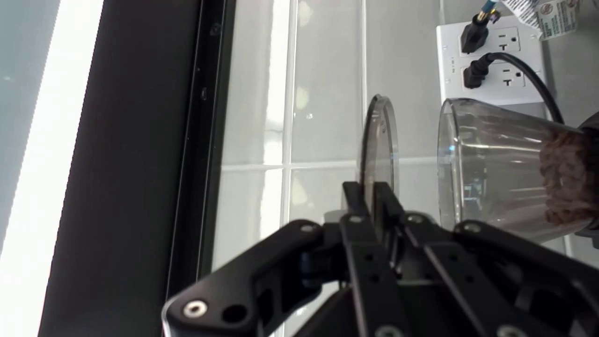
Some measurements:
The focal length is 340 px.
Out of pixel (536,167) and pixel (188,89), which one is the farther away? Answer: pixel (188,89)
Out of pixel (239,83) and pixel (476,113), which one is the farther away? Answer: pixel (239,83)
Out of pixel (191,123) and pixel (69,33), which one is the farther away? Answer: pixel (191,123)
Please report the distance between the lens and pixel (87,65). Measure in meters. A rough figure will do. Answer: 0.28
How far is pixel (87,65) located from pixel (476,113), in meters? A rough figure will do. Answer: 0.30
